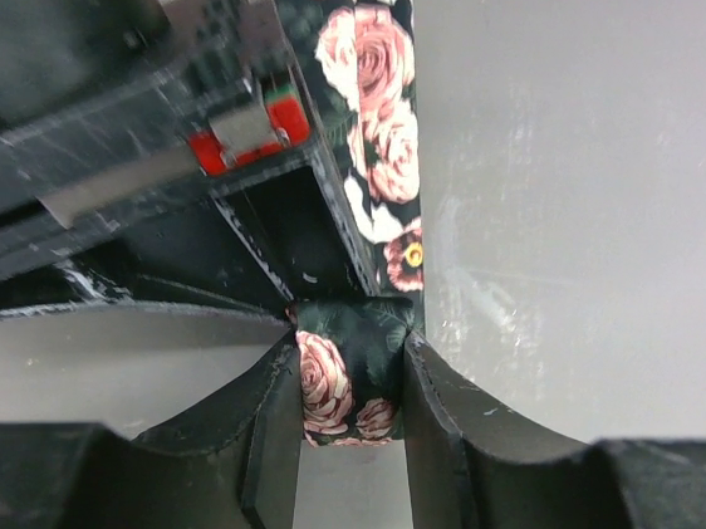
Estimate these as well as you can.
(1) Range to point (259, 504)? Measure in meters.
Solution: 0.080 meters.
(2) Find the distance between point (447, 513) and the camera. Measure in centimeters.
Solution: 7.3 centimeters.
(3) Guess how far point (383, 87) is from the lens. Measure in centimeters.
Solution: 16.4 centimeters.
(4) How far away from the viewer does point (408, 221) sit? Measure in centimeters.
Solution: 16.5 centimeters.
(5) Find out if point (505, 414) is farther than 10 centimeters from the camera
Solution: No.
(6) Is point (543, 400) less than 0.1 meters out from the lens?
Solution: No.
